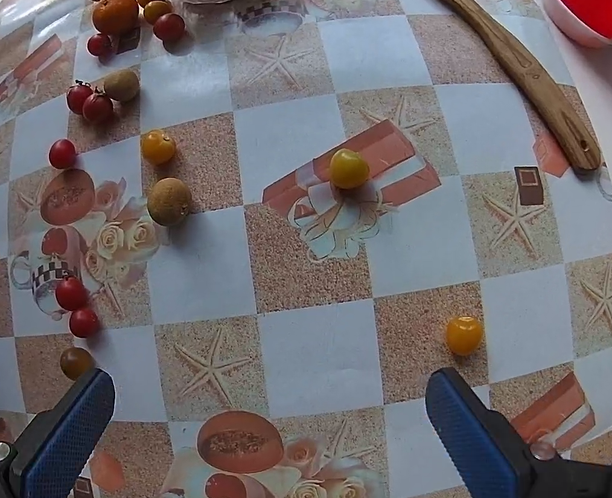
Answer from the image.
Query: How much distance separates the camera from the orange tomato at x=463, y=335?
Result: 185 millimeters
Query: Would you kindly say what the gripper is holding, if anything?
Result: It isn't holding anything
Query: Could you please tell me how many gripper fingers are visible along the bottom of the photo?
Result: Two
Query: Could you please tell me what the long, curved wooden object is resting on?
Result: A patterned tablecloth
